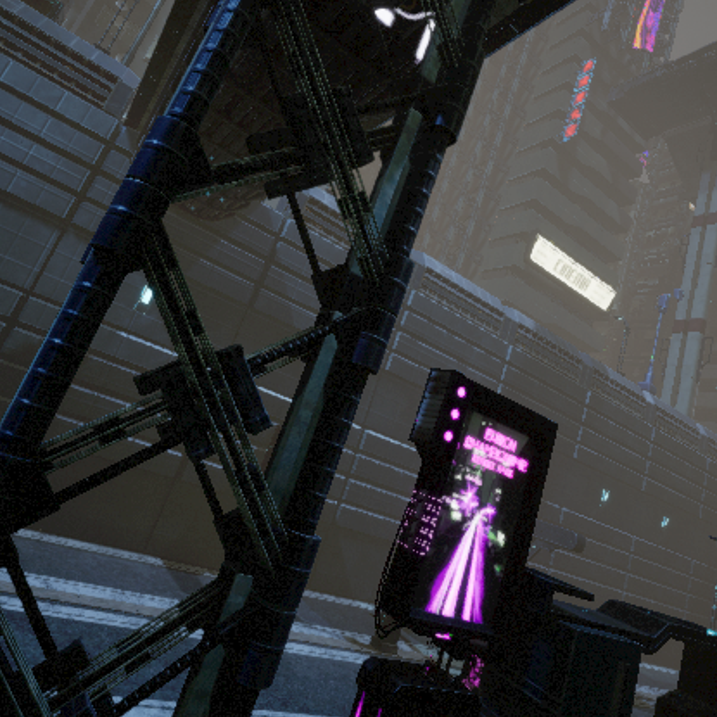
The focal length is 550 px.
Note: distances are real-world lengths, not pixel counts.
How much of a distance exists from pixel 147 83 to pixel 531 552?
22.4m

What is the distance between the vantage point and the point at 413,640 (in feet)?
62.1

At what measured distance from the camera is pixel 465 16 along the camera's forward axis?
6829 millimetres

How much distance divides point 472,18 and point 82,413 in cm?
1503

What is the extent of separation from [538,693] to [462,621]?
1453 millimetres

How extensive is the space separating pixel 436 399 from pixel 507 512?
205 cm

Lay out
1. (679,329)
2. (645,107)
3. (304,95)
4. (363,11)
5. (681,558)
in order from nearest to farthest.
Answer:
1. (304,95)
2. (363,11)
3. (681,558)
4. (679,329)
5. (645,107)

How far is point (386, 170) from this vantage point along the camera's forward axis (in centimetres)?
698

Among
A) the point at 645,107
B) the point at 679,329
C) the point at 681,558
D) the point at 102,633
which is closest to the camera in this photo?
the point at 102,633

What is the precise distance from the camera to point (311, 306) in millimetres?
20309

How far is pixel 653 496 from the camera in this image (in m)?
31.0

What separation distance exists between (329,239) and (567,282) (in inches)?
1161

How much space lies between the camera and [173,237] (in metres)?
17.8

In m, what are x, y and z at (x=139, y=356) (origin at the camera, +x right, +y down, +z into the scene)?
(-6.74, -0.14, 17.40)

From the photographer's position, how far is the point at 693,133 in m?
46.6

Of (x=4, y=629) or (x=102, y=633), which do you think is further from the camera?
(x=102, y=633)

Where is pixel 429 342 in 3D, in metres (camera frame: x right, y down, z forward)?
(3.01, -0.74, 23.10)

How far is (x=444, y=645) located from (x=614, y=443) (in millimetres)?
24789

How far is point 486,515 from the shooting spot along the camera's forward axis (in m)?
8.01

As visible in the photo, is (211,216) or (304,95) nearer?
(304,95)

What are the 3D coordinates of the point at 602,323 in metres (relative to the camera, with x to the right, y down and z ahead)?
(27.46, -4.09, 61.04)

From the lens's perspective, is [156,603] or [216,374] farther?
[156,603]

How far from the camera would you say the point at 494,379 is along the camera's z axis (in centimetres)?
2517
